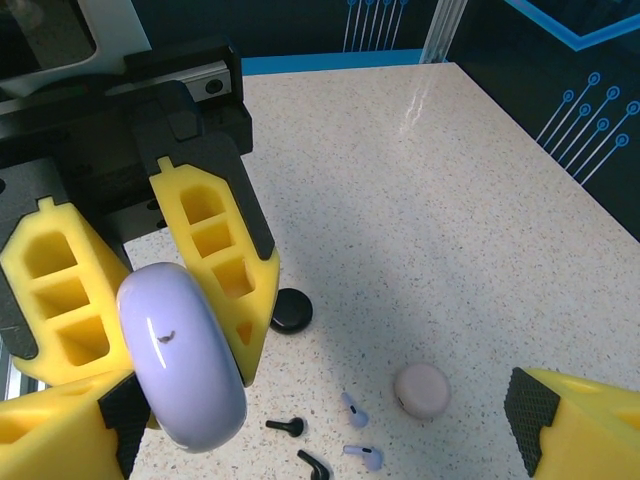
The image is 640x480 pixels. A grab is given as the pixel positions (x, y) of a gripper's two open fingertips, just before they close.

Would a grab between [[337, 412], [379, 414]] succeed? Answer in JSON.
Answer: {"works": true}

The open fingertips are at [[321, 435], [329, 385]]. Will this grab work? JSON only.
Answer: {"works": false, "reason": "misses"}

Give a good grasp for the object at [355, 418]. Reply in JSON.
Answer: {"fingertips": [[336, 405], [378, 430]]}

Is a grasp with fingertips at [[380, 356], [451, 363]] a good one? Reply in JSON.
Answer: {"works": false, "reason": "slips"}

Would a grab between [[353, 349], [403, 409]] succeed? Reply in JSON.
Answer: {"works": false, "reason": "finger_hits_object"}

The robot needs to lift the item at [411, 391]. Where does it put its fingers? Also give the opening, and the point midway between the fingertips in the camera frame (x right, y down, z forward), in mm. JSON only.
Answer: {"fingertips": [[394, 363], [449, 424]], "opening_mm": 71, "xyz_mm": [94, 140, 368]}

